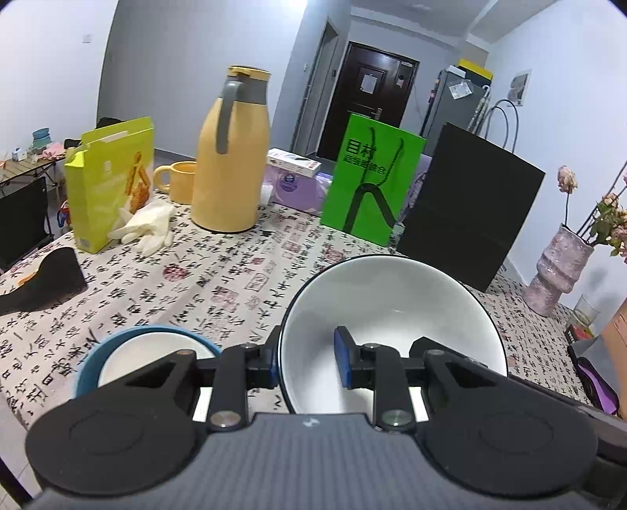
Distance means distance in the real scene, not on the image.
Point <239, 357> and point <121, 134> sit about 19 inches from each other.
The Euclidean distance from point <454, 334> to point <434, 141> measures 126 inches.
The estimated depth of point <434, 141> from the camera is 110 inches.
